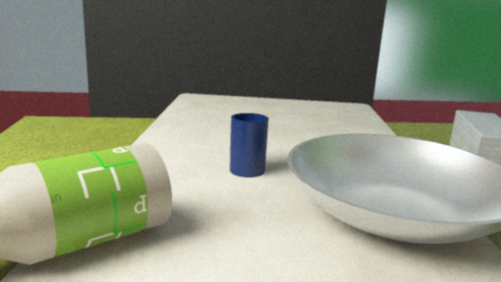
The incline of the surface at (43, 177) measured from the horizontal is 26°.
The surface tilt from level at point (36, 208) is 61°.
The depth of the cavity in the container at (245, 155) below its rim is 1.5 inches.
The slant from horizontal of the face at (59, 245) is 66°.
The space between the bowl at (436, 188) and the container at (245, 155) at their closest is 1.2 inches.
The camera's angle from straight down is 72°.
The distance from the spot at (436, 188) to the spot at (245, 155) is 5.8 inches.
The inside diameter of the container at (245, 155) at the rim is 1.0 inches.
